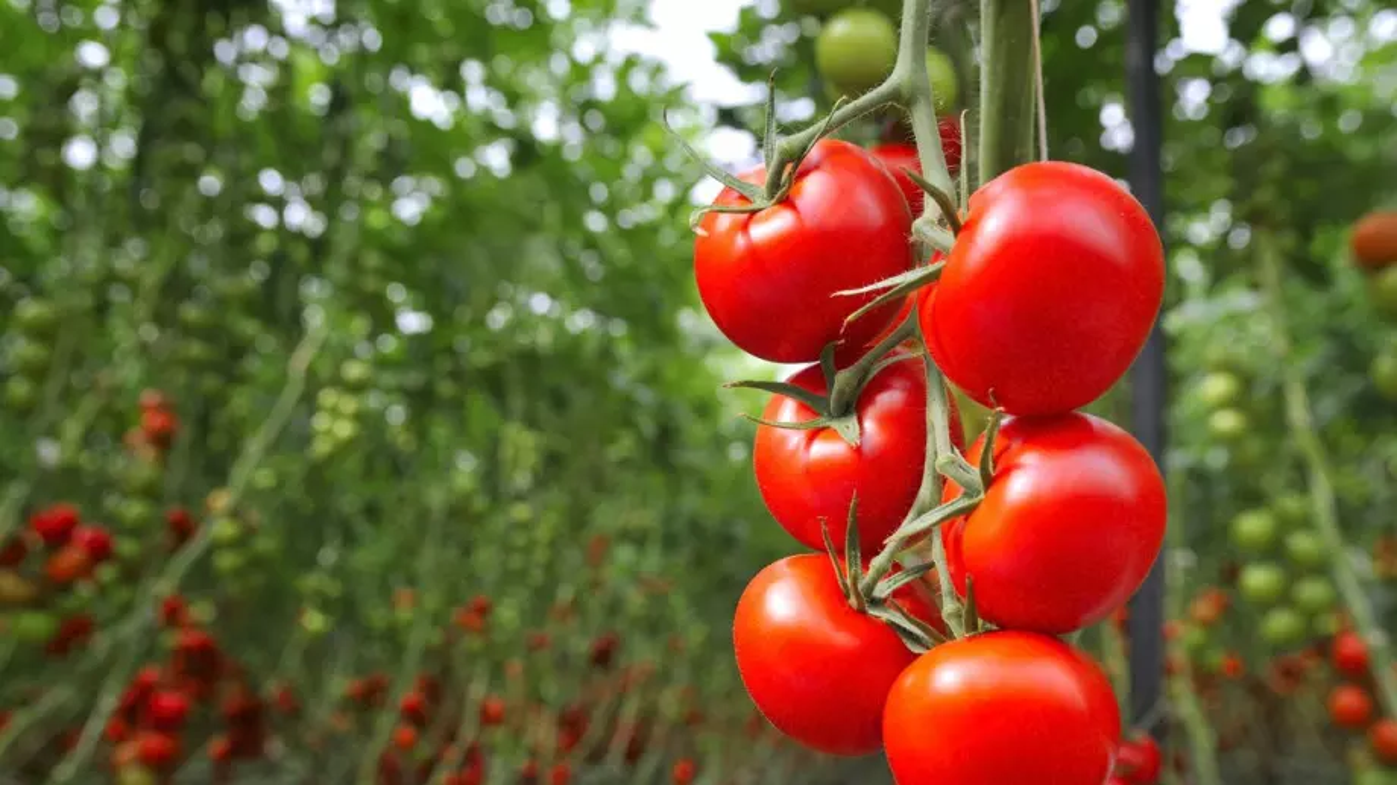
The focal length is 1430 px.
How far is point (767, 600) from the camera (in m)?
0.442
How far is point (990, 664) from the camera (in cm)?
38.7
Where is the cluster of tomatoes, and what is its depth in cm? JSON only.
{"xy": [996, 500], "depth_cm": 39.8}
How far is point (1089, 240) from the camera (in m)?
0.395
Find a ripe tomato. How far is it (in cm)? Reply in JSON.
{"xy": [1045, 289], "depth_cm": 39.4}
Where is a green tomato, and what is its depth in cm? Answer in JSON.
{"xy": [855, 50], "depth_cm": 69.4}
